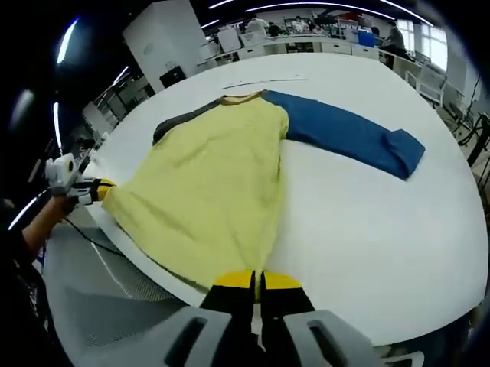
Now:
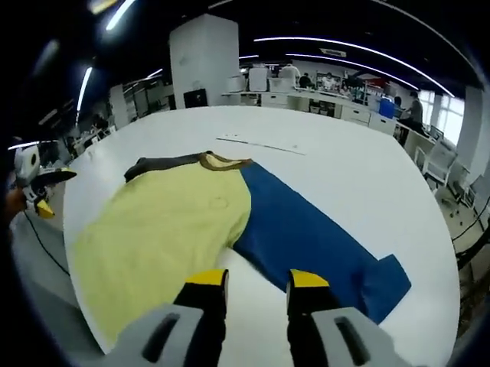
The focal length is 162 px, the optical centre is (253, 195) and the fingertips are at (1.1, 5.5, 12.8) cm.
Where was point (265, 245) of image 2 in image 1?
[312, 131]
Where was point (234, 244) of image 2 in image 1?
[286, 136]
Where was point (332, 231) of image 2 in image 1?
[353, 117]
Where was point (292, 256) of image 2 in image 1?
[335, 133]
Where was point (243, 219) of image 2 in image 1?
[284, 121]
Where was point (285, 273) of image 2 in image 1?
[338, 144]
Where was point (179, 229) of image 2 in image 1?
[230, 146]
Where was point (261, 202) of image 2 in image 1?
[292, 109]
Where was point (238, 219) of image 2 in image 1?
[280, 122]
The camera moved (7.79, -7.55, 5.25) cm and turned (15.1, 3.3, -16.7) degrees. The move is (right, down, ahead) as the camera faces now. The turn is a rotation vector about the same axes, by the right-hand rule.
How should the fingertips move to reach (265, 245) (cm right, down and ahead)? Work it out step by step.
Match in image 1: (312, 131)
Lens distortion: too large to triangulate
Estimated depth: about 19.7 cm
Right of the camera: about 1.5 cm
Down from the camera: about 6.4 cm
Offset = (right, down, depth) - fingertips = (1.5, 6.4, 19.7) - (1.1, 5.5, 12.8) = (0.4, 0.9, 6.9) cm
Between the fingers? no
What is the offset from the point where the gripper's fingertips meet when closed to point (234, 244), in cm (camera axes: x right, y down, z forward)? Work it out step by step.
Match in image 1: (286, 136)
Lens distortion: too large to triangulate
Estimated depth: about 20.3 cm
Right of the camera: about -2.5 cm
Down from the camera: about 6.4 cm
Offset = (right, down, depth) - fingertips = (-2.5, 6.4, 20.3) - (1.1, 5.5, 12.8) = (-3.6, 0.9, 7.5) cm
Between the fingers? no
